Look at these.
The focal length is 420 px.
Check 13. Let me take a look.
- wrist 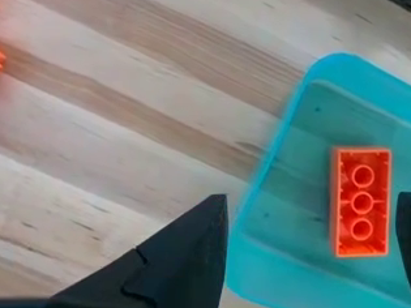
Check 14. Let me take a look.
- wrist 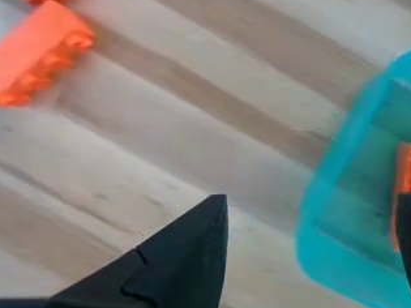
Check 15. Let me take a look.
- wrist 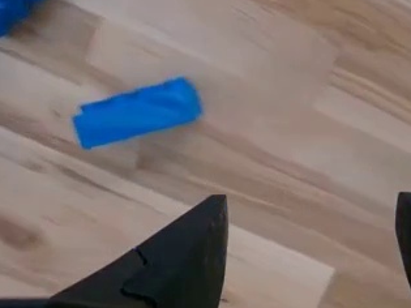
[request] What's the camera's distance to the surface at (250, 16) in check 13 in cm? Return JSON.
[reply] {"result_cm": 25}
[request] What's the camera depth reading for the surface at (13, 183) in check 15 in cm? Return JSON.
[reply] {"result_cm": 29}
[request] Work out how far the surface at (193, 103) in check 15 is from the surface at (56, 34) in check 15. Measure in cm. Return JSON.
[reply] {"result_cm": 10}
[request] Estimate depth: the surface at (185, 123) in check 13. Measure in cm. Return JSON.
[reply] {"result_cm": 26}
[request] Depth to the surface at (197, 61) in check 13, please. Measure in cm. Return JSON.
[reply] {"result_cm": 26}
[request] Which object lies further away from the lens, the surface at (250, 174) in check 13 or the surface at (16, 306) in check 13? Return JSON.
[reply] {"result": "surface at (250, 174) in check 13"}
